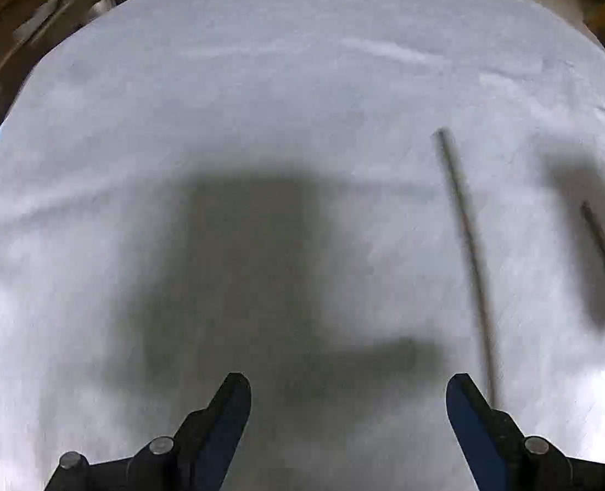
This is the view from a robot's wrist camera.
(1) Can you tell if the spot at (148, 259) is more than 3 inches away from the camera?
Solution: Yep
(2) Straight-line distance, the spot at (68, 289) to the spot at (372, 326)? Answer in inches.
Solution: 6.2 inches
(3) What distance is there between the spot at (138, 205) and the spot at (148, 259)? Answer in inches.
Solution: 1.2 inches
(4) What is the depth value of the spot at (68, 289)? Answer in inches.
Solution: 5.7 inches
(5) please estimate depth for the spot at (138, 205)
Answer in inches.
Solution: 6.4 inches
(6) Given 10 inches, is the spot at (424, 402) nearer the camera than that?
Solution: Yep
